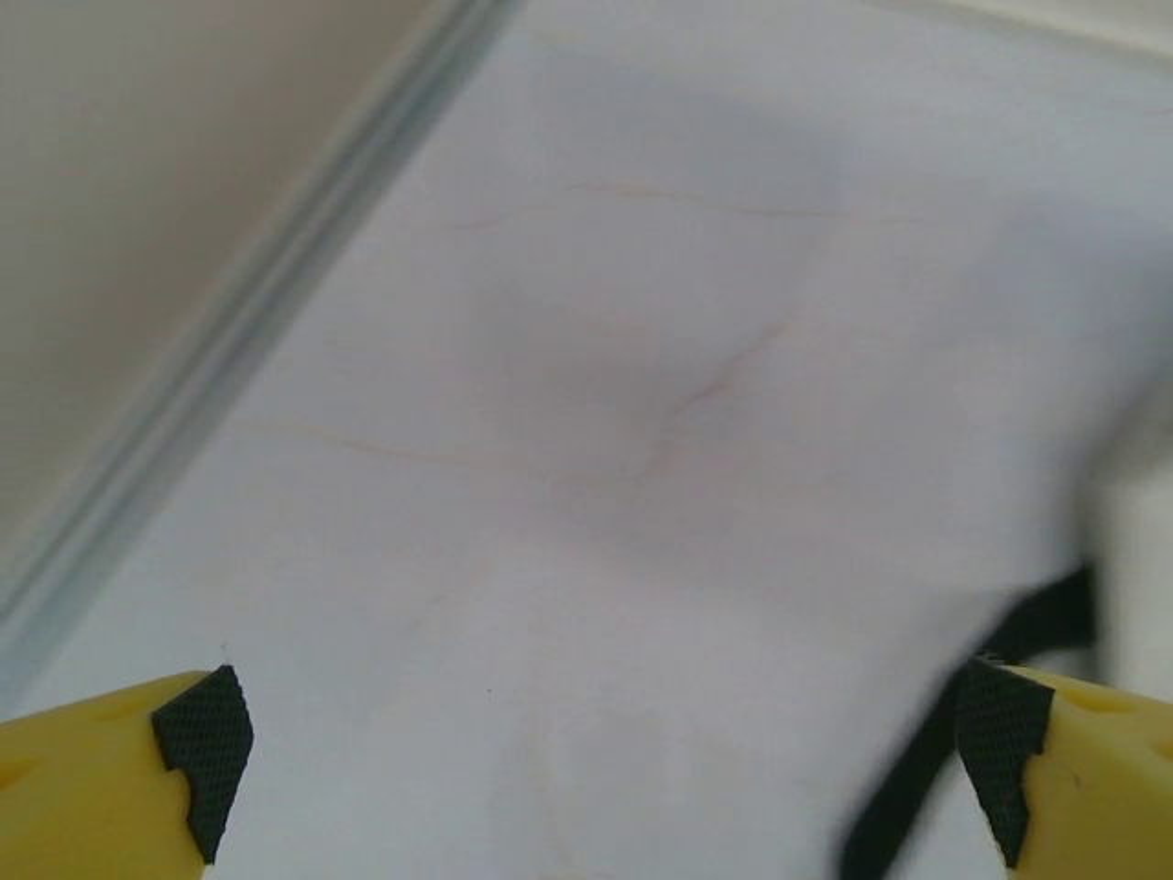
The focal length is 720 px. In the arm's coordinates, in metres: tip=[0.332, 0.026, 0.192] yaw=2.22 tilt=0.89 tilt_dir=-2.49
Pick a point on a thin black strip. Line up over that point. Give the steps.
Thin black strip: pixel (1052, 618)
Spot straight below the gripper: (603, 752)
Offset right in the image ≈ 0.169 m
Offset up in the image ≈ 0.044 m
Image right, in the arm's axes = (cos(yaw), sin(yaw)) = (cos(2.22), sin(2.22)) = (-0.605, 0.797)
Image up, in the arm's axes = (-sin(yaw), cos(yaw)) = (-0.797, -0.605)
Move = offset right × image right + offset up × image up = 0.169 × (-0.605, 0.797) + 0.044 × (-0.797, -0.605) = (-0.137, 0.108) m
New position = tip + move = (0.332, 0.026) + (-0.137, 0.108) = (0.195, 0.134) m
Distance to move = √((-0.137)² + 0.108²) = 0.174 m
Already lined up (within 0.02 m)? 0.174 ≥ 0.02, so no
